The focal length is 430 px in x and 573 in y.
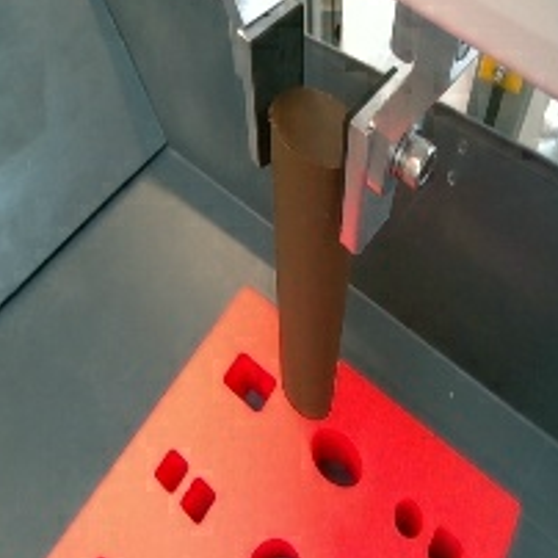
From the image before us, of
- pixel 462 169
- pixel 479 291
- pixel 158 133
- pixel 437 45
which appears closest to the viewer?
pixel 437 45

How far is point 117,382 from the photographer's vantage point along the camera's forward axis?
38.2cm

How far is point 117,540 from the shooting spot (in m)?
0.276

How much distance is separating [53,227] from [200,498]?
27.9cm

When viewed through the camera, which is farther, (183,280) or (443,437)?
(183,280)

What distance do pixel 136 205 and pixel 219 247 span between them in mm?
107

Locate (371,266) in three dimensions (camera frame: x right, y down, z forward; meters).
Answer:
(0.083, -0.008, 0.385)

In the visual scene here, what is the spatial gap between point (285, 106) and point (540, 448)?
1.012 ft

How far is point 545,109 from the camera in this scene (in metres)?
0.307

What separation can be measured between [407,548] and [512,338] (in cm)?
14.7

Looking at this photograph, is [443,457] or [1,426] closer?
[443,457]

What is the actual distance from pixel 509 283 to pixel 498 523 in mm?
124

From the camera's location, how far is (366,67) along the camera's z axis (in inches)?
12.39

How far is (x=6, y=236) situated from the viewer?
0.430m

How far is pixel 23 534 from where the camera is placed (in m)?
0.331

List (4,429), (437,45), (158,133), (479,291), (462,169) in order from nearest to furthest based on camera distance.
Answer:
(437,45)
(462,169)
(479,291)
(4,429)
(158,133)

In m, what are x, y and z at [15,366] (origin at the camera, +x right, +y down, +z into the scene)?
(-0.239, 0.059, 0.397)

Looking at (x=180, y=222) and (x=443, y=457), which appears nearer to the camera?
(x=443, y=457)

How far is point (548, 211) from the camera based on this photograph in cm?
27.2

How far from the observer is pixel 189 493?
290 mm

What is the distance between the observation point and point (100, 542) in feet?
0.906

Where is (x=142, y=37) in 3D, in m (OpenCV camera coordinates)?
(-0.149, -0.198, 0.468)

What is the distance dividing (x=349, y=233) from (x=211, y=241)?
1.067ft
